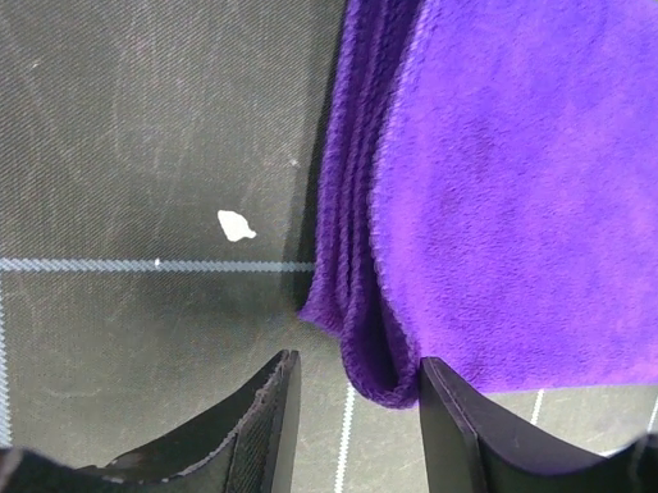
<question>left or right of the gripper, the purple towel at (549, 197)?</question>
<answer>Looks like right.</answer>
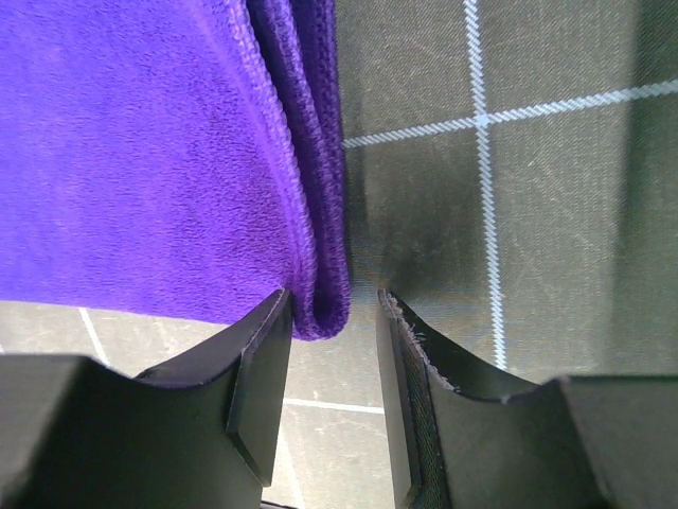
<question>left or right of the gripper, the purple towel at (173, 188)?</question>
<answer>Looks like left.</answer>
